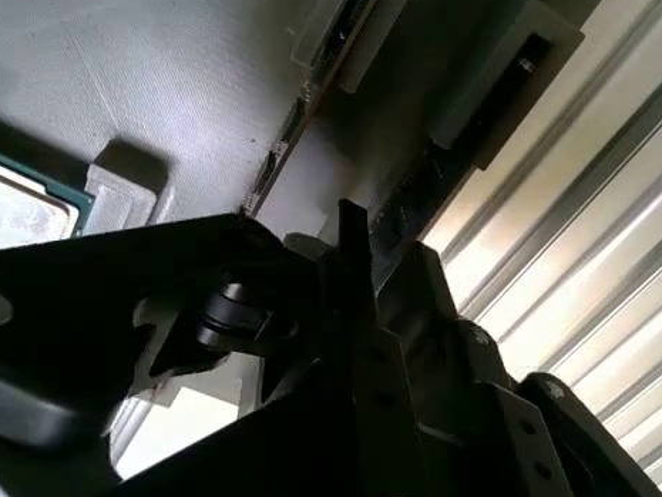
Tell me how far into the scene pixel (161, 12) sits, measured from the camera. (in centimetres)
Maybe 13.5cm.
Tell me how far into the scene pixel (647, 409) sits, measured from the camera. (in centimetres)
Maybe 21.3cm.
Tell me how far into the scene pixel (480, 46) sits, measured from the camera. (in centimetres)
Maybe 12.9cm.
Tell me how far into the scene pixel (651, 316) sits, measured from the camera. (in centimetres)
Maybe 18.9cm.
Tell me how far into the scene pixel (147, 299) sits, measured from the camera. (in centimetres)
Maybe 8.7cm.
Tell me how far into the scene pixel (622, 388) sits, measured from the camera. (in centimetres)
Maybe 20.7cm.
